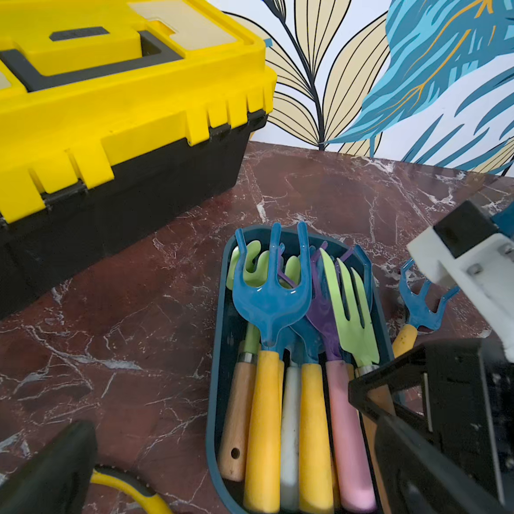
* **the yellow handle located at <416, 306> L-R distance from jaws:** 23.0 centimeters to the right.
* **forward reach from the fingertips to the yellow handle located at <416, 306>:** 25.0 centimeters.
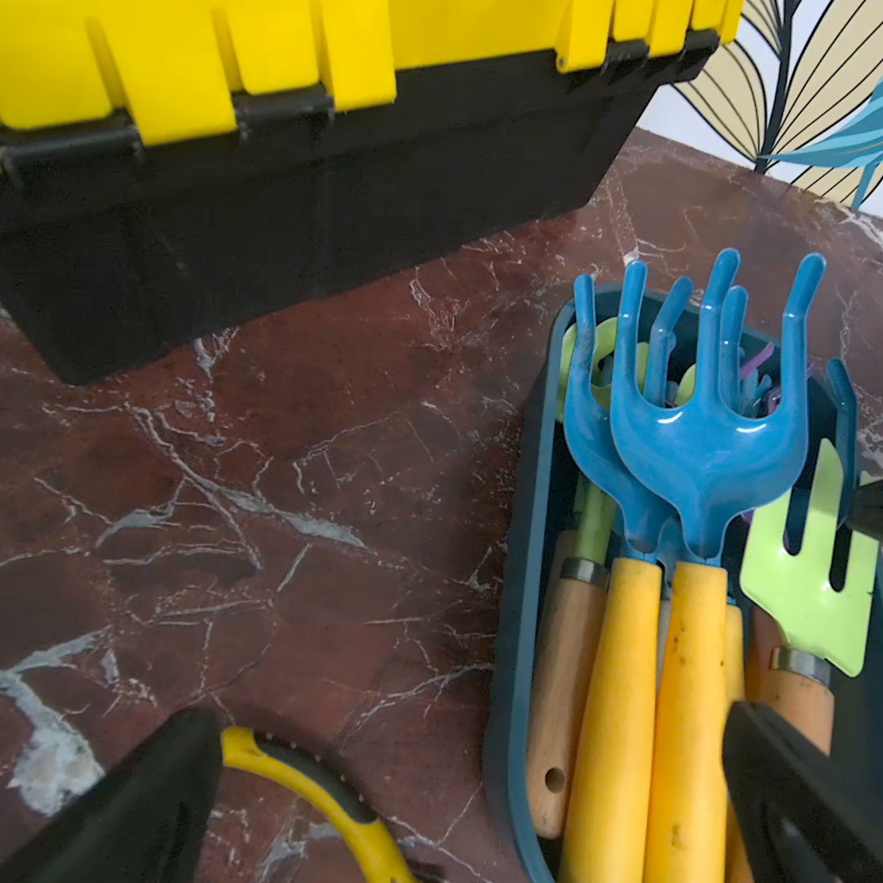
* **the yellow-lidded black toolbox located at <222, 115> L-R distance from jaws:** 6.6 centimeters to the left.
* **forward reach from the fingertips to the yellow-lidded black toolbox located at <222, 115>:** 10.0 centimeters.
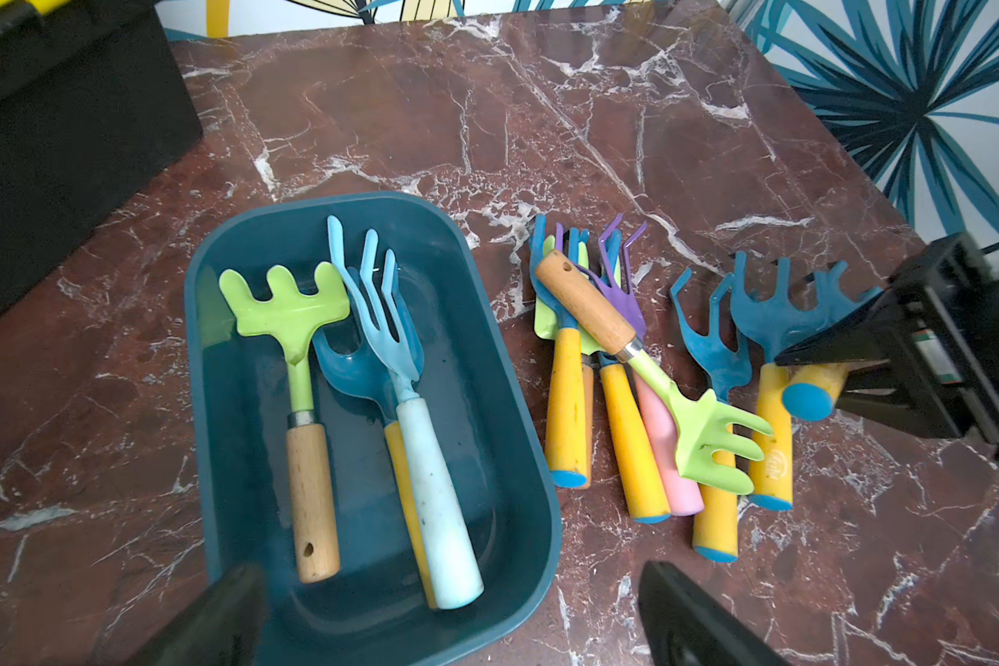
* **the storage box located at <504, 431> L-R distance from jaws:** 3.2 centimeters to the right.
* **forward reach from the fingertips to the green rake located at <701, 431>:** 16.0 centimeters.
